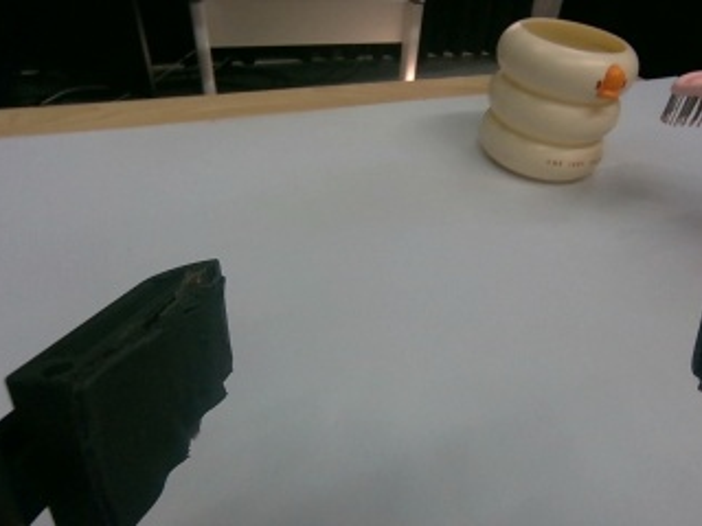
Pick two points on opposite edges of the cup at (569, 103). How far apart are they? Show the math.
Physical size ~ 9.5 cm
Edges: (490, 87), (617, 113)
Apparent size = sqrt((617 - 490)**2 + (113 - 87)**2) = 130 px
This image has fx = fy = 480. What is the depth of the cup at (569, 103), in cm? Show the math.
Distance = focal length * physical size / apparent size = 480 * 9.5 / 130 = 35.1 cm
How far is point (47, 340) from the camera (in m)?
0.213
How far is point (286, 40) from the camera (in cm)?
165.2
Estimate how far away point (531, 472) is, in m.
0.195
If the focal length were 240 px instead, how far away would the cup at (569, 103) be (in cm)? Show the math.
Distance = focal length * physical size / apparent size = 240 * 9.5 / 130 = 17.5 cm
